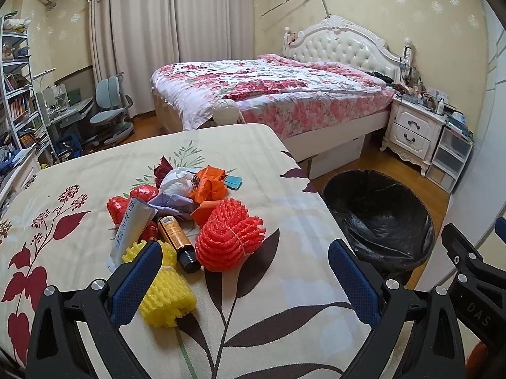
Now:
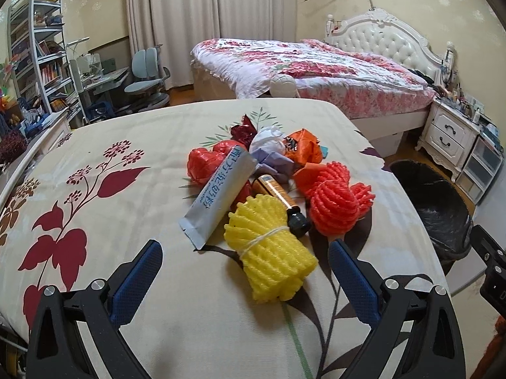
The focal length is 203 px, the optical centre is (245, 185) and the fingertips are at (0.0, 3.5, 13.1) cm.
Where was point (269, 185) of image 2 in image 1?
[169, 225]
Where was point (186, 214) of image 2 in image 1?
[110, 254]
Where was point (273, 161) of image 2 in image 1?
[174, 203]
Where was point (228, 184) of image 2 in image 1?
[128, 230]
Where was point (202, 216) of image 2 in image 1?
[117, 256]
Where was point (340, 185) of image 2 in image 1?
[214, 227]
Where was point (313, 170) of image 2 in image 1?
[207, 209]
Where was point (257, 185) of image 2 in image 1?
[160, 227]
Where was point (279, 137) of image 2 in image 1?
[183, 178]
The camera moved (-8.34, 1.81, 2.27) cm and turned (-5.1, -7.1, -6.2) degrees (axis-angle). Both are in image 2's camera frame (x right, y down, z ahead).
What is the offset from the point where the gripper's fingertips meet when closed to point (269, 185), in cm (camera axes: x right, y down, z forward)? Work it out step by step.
Same point in image 1: (169, 225)
Lens distortion: too large to triangulate
Depth ≈ 19.2 cm
Right of the camera = (x − centre x) × depth / focal length = (269 − 245) × 19.2 / 203 = 2.3 cm
Down from the camera = (y − centre y) × depth / focal length = (185 − 185) × 19.2 / 203 = 0.0 cm
From the fingertips = (right, down, depth) − fingertips = (2.3, 0.0, 19.2) − (0.0, 3.5, 13.1) = (2.3, -3.5, 6.1) cm
Would the fingertips close on that exact spot? no
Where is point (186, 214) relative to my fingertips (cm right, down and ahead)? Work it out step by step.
Same point in image 1: (110, 254)
Lens distortion: too large to triangulate
Depth ≈ 19.2 cm
Right of the camera ≈ -5.8 cm
Down from the camera ≈ 2.8 cm
From the fingertips = (right, down, depth) − fingertips = (-5.8, 2.8, 19.2) − (0.0, 3.5, 13.1) = (-5.8, -0.7, 6.1) cm
Would the fingertips close on that exact spot? no
